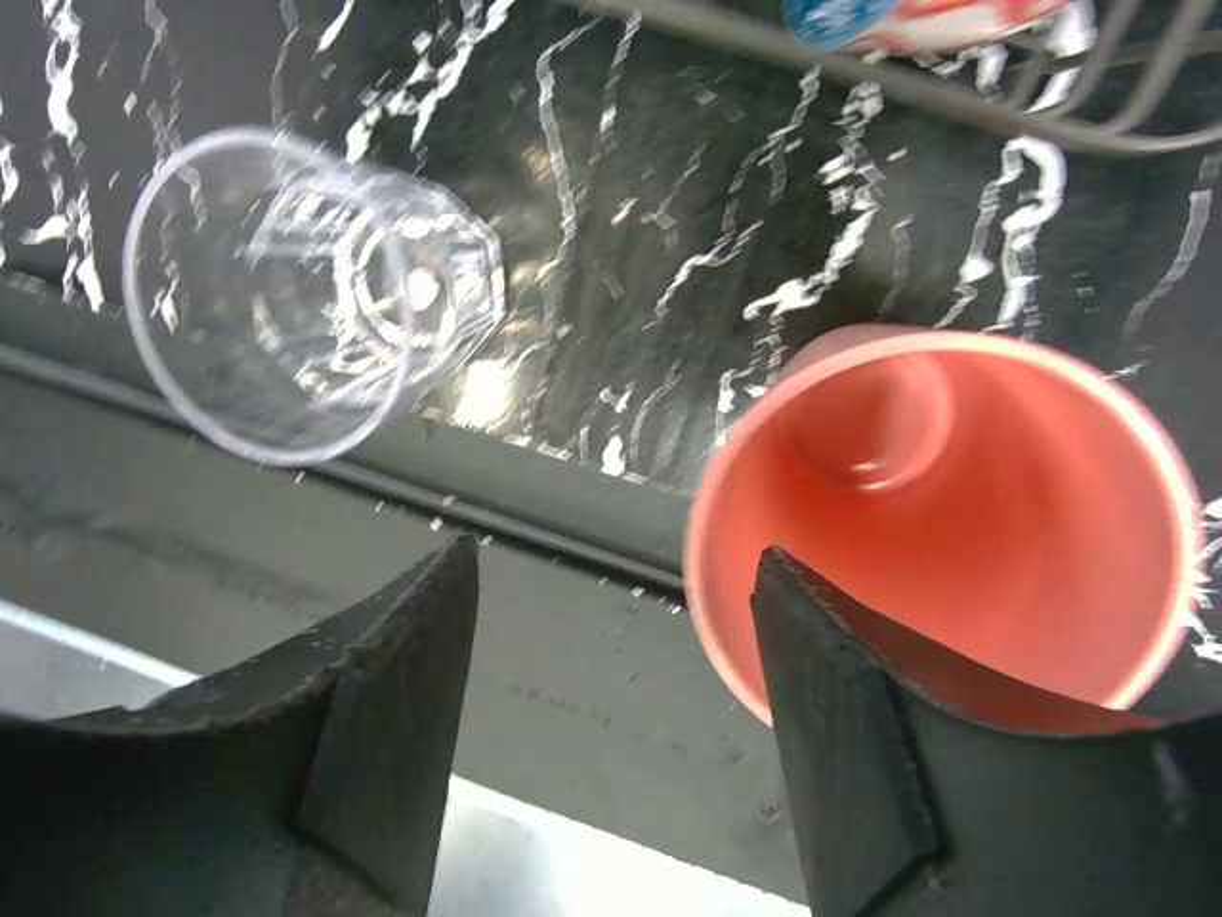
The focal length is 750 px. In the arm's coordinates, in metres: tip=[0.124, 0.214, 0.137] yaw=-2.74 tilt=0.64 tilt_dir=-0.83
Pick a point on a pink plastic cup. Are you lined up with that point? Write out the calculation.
Pink plastic cup: at (946, 516)
Spot straight below the gripper: (701, 428)
Gap right in the image ≈ 0.078 m
Gap up in the image ≈ -0.016 m
Image right, in the arm's axes = (cos(yaw), sin(yaw)) = (cos(-2.74), sin(-2.74)) = (-0.920, -0.391)
Image up, in the arm's axes = (-sin(yaw), cos(yaw)) = (0.391, -0.920)
Move = gap right × image right + gap up × image up = 0.078 × (-0.920, -0.391) + (-0.016) × (0.391, -0.920) = (-0.078, -0.016) m
Target = tip + move = (0.124, 0.214) + (-0.078, -0.016) = (0.046, 0.198) m
Distance to move = √((-0.078)² + (-0.016)²) = 0.080 m
Lined up (within 0.02 m)? 0.080 ≥ 0.02, so no
